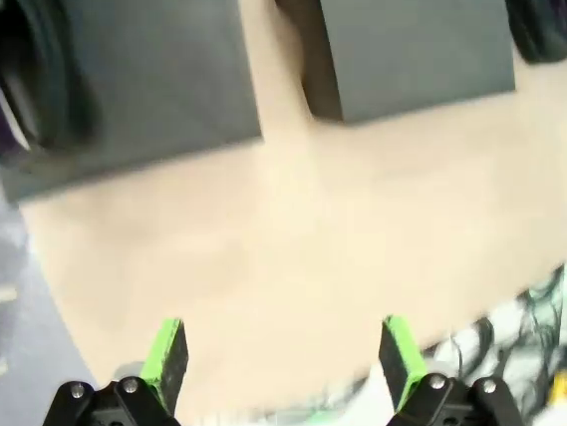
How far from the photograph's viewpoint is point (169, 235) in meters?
0.318

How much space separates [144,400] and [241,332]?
26.8 centimetres

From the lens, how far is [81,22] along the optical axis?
0.201 meters

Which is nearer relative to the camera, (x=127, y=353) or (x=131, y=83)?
(x=131, y=83)

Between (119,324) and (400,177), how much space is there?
320 millimetres

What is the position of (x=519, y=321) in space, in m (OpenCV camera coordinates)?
(0.502, 0.226, 0.624)

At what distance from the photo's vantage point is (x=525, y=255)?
1.363 feet

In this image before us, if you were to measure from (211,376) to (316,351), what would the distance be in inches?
4.46

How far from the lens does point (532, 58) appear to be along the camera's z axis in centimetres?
36.0

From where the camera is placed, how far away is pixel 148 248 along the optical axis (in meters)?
0.315

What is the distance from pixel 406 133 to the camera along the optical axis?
14.03 inches

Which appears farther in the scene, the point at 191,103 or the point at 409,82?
the point at 409,82

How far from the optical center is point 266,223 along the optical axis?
13.21 inches

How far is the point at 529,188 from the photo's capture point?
404 mm

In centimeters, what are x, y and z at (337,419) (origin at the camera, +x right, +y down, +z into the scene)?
(9.5, 35.5, 54.7)

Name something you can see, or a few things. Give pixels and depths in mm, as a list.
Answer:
- stand (154, 68): 228 mm

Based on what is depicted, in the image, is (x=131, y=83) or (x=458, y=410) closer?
(x=458, y=410)

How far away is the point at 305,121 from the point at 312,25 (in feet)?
0.305
